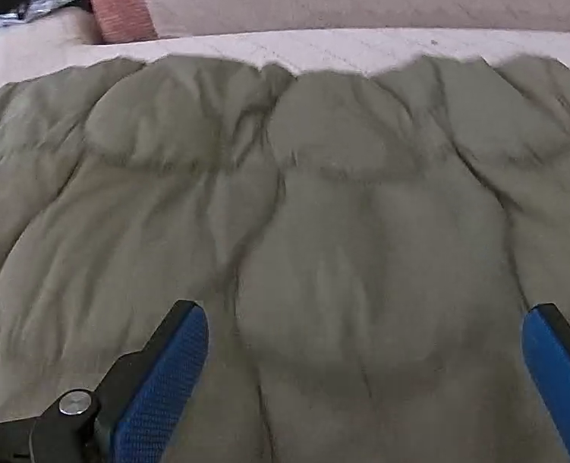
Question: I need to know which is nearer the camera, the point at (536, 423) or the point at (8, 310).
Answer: That would be the point at (536, 423).

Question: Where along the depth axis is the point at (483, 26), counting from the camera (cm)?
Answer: It's 40 cm away.

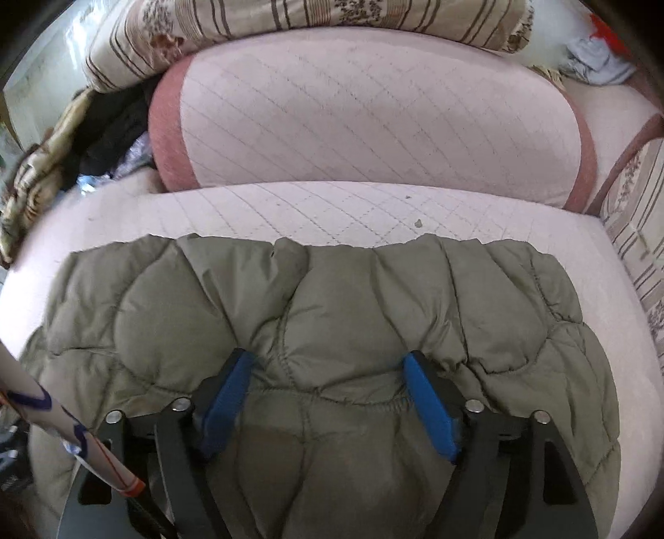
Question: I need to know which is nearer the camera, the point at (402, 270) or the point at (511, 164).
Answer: That would be the point at (402, 270).

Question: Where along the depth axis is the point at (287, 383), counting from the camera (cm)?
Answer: It's 11 cm away.

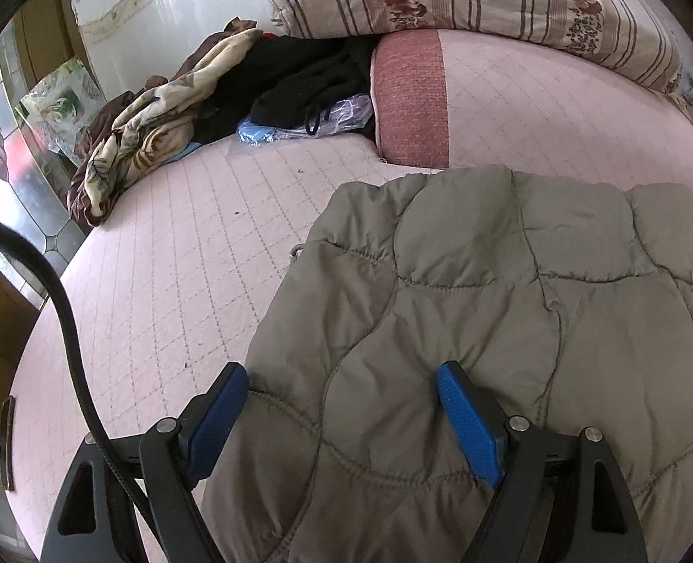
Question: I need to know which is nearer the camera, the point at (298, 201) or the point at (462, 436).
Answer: That would be the point at (462, 436).

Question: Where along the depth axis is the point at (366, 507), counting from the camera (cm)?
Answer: It's 8 cm away.

